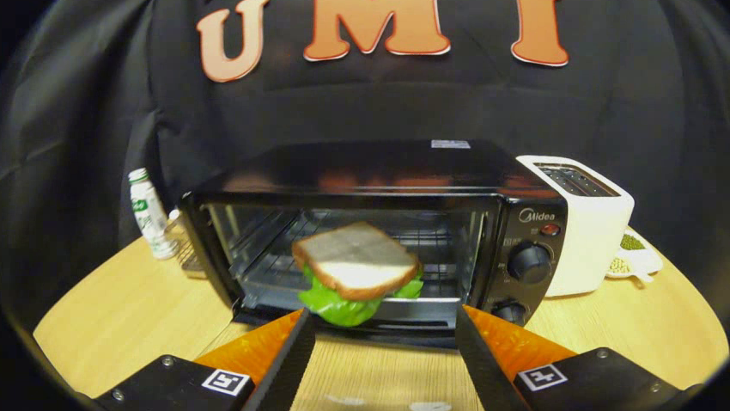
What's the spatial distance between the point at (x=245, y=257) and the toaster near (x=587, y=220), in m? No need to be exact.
~0.36 m
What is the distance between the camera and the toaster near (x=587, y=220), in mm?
~225 mm
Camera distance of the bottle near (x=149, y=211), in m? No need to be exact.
~0.37 m
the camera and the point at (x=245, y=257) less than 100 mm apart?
No
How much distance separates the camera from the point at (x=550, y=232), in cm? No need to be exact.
~16 cm
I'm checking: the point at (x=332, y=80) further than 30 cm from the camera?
Yes
